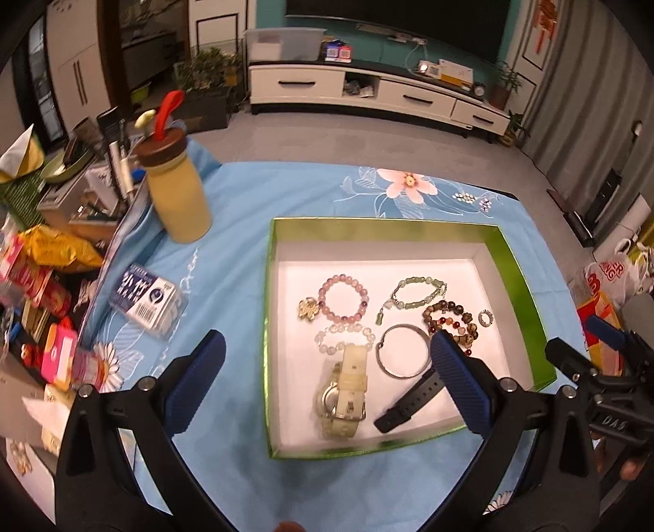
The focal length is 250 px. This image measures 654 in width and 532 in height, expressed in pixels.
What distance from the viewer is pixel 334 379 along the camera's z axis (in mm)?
202

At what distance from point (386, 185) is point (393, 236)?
0.557 feet

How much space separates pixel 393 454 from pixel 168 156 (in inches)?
14.33

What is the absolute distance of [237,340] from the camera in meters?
0.230

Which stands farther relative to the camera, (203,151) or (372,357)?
(203,151)

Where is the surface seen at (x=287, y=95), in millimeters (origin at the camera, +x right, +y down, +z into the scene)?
(-257, -1064, 1364)

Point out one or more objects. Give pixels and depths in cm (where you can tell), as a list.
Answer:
- jade bracelet (417, 281)
- clear bead bracelet (326, 348)
- yellow jar (180, 197): 24.7 cm
- clear packet (147, 301)
- green box (282, 233): 24.9 cm
- pale watch (348, 393): 16.1 cm

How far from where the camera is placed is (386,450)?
127mm

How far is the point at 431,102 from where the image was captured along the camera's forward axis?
142.0cm

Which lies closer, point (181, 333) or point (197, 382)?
point (197, 382)

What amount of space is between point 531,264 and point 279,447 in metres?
0.462

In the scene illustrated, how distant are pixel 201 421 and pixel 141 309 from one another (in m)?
0.126

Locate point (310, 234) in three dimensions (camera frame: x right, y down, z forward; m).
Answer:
(-0.016, -0.026, 0.253)

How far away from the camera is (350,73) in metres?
1.353

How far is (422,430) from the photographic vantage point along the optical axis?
181 millimetres

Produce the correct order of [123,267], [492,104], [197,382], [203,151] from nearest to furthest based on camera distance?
[197,382] < [123,267] < [203,151] < [492,104]

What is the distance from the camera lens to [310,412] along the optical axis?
198 millimetres

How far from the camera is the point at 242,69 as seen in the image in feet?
4.159
